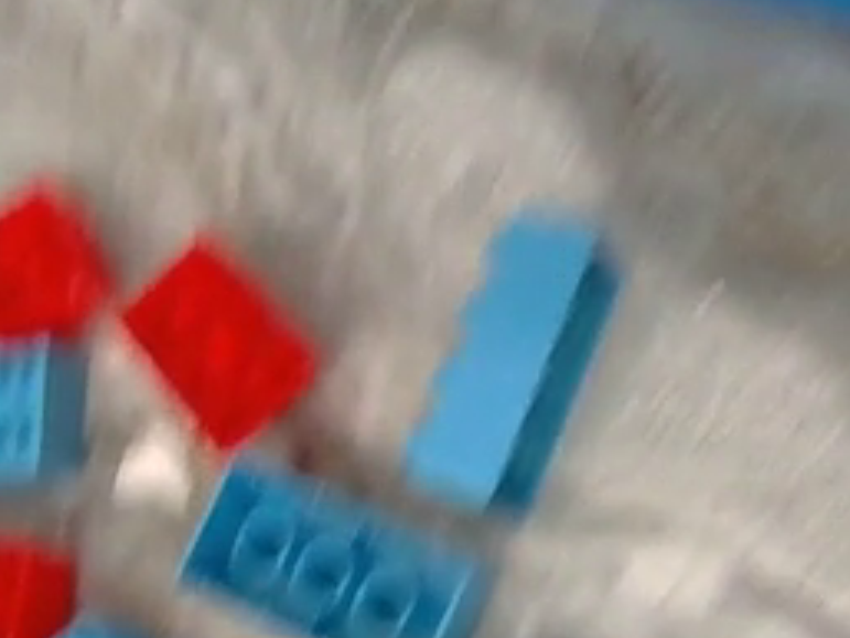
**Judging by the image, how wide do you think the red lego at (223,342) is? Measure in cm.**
about 3.1 cm

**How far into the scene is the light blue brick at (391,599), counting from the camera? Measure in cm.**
about 28.2 cm

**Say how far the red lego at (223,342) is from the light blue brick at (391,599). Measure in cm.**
about 7.5 cm

